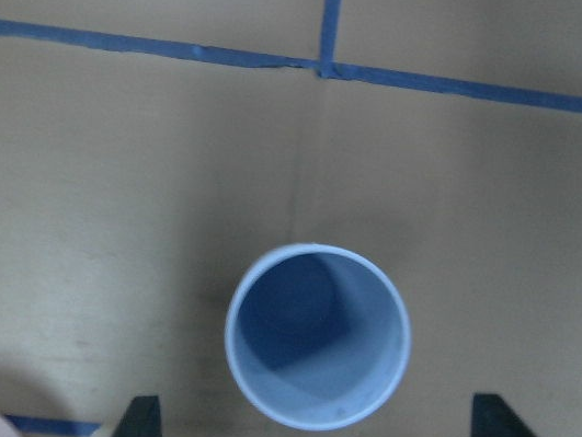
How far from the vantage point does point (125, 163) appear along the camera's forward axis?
305mm

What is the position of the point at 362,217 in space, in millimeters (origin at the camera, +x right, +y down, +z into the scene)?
(44, -1, 318)

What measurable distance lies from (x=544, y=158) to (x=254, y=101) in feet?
0.612

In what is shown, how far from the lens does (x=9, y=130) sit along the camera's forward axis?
299 mm

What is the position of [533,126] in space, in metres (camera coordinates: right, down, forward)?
(0.153, -0.058, 0.323)

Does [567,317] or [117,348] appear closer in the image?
[117,348]

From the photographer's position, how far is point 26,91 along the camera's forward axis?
29.9 centimetres

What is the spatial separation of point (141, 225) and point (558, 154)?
0.871ft

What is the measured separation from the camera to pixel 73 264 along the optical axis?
1.004 feet

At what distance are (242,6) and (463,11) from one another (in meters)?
0.137

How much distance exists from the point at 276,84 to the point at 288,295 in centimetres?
13.0

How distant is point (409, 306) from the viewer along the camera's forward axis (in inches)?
12.71

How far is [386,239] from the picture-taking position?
319 millimetres

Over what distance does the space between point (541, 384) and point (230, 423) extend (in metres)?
0.202

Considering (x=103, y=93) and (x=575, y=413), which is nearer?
(x=103, y=93)

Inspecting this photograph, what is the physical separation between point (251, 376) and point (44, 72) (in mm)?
217

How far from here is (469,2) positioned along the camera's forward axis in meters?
0.316

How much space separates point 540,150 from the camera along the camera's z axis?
324 mm

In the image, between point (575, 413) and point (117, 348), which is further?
point (575, 413)

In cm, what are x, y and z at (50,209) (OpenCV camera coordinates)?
(-14.5, -0.5, 30.3)

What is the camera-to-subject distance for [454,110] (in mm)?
319
